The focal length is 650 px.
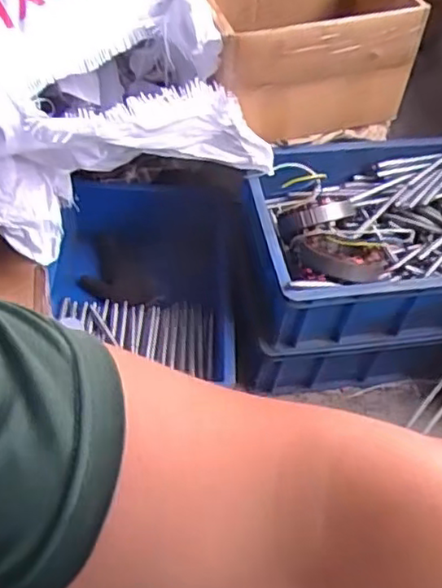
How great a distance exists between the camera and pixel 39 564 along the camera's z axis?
0.798ft

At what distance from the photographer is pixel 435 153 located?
1100 millimetres

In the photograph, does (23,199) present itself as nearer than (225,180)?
Yes

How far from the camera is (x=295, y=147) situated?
1.068 m

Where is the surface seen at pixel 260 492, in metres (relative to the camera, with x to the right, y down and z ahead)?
(0.015, 0.073, 0.246)

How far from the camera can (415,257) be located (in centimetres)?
103.6

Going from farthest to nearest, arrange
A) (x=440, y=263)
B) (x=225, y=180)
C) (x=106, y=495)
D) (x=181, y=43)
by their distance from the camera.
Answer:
(x=225, y=180)
(x=440, y=263)
(x=181, y=43)
(x=106, y=495)

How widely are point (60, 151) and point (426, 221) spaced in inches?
23.10

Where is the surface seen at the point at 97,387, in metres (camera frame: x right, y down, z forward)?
(-0.048, 0.036, 0.255)

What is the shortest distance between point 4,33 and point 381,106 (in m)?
0.600

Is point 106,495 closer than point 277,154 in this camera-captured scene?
Yes

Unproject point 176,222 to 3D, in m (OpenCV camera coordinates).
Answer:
(-0.083, -0.133, 1.198)

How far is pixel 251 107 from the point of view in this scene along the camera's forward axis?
999 millimetres

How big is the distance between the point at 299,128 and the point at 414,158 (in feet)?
0.665

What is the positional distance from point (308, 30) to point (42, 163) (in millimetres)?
421

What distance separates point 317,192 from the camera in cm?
104.5

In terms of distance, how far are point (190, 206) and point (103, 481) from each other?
970mm

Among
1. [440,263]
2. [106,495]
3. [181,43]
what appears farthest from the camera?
[440,263]

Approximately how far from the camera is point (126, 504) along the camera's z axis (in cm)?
24.1

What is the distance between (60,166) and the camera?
0.926m

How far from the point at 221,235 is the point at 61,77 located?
16.39 inches

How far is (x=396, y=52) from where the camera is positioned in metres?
0.982
